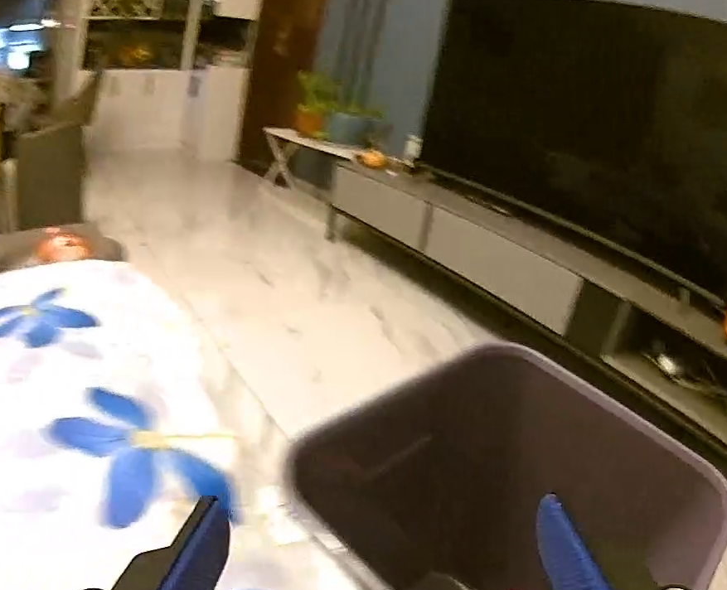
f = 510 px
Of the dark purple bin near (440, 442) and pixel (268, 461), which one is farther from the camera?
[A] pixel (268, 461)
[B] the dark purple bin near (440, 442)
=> [B] the dark purple bin near (440, 442)
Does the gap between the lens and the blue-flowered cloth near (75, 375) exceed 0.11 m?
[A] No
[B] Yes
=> [B] Yes
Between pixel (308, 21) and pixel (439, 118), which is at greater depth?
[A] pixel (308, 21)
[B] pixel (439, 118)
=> [A] pixel (308, 21)
